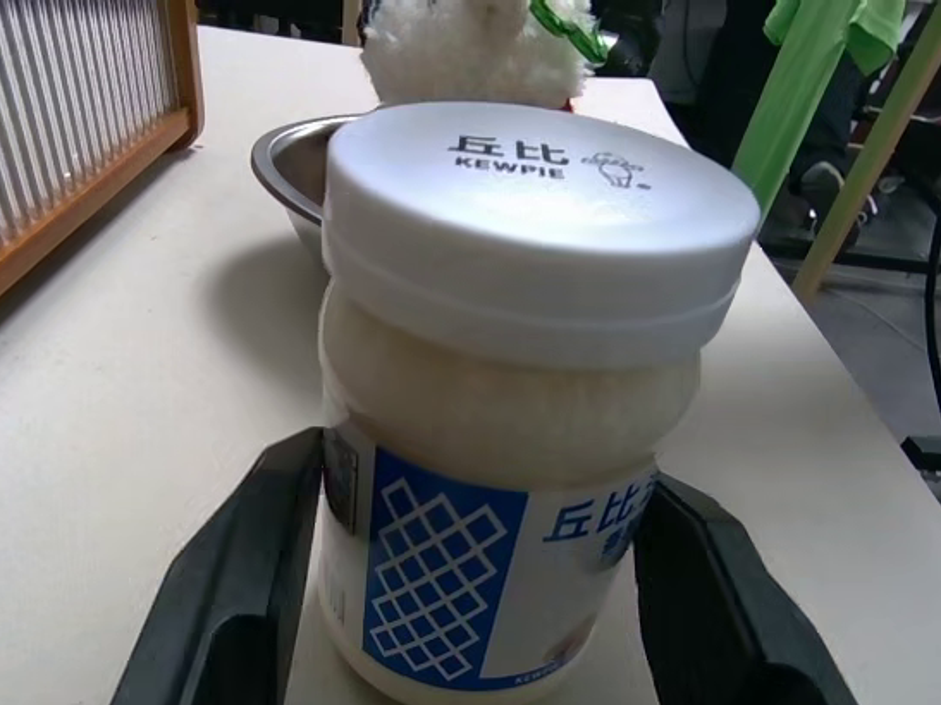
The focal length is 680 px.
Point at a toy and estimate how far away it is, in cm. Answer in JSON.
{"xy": [468, 42], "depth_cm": 20.5}
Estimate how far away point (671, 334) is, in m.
0.07
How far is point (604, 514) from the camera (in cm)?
8.9
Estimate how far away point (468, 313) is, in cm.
7.1
